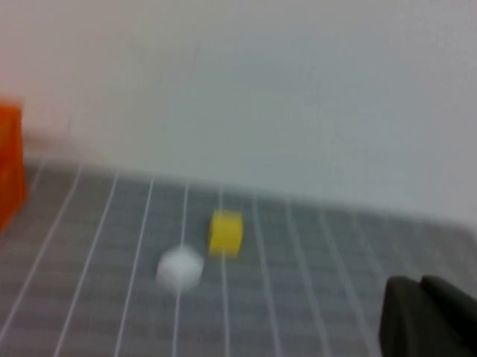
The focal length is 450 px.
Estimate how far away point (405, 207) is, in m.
0.71
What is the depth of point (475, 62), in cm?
58.5
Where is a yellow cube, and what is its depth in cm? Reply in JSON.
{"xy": [226, 233], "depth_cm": 52.5}
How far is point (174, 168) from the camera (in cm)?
65.4
